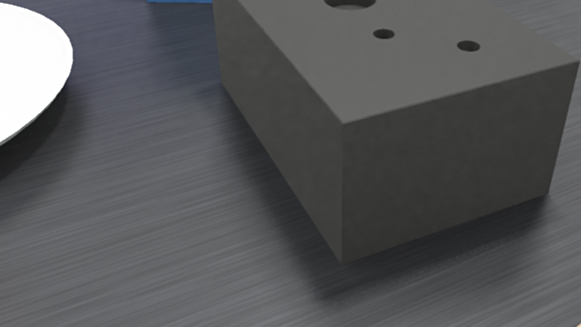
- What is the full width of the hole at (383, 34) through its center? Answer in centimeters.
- 1.0 cm
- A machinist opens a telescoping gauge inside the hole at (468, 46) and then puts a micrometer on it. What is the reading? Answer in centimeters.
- 1.1 cm
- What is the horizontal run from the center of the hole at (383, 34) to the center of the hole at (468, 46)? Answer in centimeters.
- 3.9 cm
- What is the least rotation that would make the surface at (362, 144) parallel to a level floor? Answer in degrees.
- 90°
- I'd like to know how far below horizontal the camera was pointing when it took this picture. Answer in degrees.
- 37°
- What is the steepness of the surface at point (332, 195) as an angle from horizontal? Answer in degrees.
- 90°
